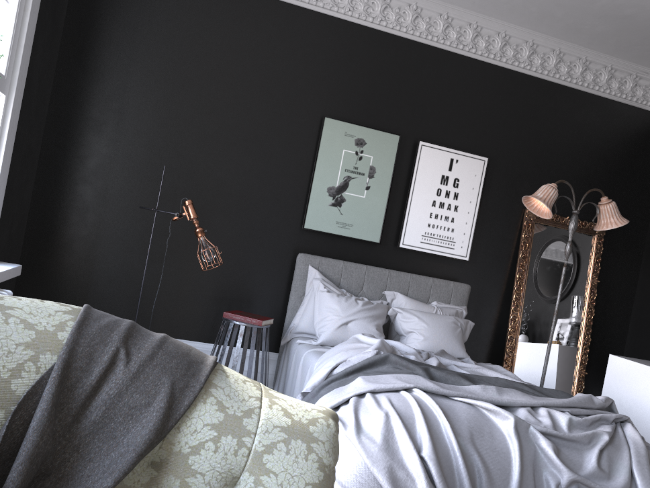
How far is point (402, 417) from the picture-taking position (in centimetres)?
310

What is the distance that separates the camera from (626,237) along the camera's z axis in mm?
6521

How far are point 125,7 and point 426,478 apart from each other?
4481mm

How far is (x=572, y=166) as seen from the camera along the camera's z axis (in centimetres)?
631

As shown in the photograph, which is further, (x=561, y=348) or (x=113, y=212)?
(x=561, y=348)

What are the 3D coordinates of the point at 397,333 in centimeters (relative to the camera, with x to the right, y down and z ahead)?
(65, 80, 533)

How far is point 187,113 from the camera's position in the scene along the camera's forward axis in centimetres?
530

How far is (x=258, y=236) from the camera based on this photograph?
18.1ft

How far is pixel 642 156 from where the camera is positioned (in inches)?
257

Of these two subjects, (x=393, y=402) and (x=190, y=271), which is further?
(x=190, y=271)

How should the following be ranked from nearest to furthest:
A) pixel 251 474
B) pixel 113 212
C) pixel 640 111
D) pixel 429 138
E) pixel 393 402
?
pixel 251 474 → pixel 393 402 → pixel 113 212 → pixel 429 138 → pixel 640 111

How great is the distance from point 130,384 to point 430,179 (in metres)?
4.83

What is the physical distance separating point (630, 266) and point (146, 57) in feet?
17.8

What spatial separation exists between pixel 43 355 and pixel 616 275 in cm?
647

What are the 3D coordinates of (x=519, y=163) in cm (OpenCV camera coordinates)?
(200, -83, 615)

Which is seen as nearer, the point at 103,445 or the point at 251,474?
the point at 103,445

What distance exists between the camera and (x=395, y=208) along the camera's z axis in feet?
19.1

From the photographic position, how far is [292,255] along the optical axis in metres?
5.60

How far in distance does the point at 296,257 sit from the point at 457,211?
1691mm

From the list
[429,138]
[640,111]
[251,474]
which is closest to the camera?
[251,474]

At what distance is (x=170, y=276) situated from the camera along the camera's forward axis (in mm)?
5327

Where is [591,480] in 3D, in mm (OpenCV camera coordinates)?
(1433, 1270, 3181)

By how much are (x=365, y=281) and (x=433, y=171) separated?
4.22 feet
